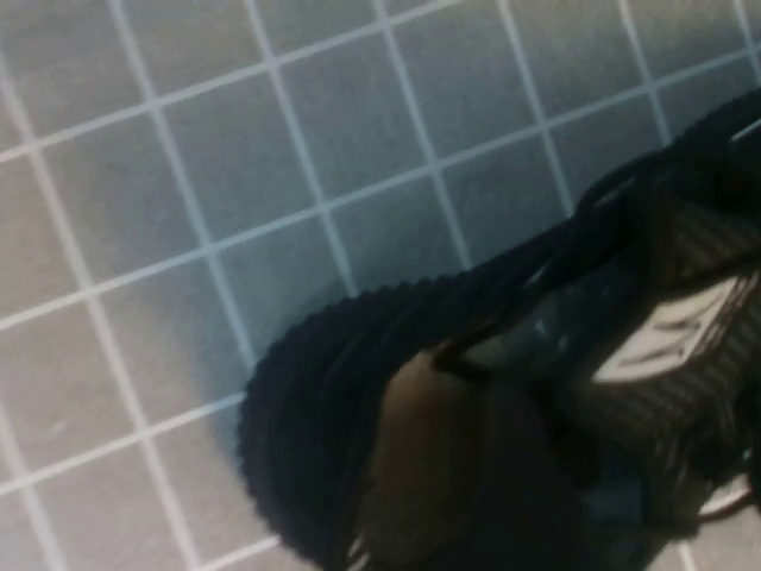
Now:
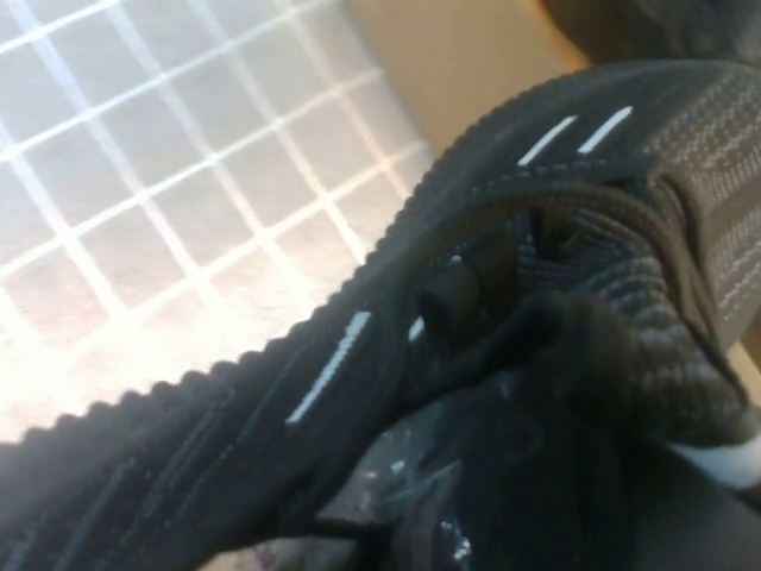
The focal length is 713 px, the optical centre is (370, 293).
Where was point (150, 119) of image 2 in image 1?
out of view
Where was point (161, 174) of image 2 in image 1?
out of view
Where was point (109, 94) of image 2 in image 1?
out of view
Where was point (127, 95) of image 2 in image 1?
out of view
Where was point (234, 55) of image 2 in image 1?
out of view
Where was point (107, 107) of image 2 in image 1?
out of view
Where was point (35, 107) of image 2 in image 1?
out of view
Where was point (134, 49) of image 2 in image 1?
out of view
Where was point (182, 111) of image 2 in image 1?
out of view
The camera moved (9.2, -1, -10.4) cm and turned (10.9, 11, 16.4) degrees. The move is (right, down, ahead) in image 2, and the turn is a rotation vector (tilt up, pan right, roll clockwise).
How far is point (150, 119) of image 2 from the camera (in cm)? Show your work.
Match in image 1: out of view, so can't triangulate
Depth ≈ 36.8 cm
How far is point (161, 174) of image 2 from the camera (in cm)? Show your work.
Match in image 1: out of view, so can't triangulate
Depth ≈ 36.4 cm
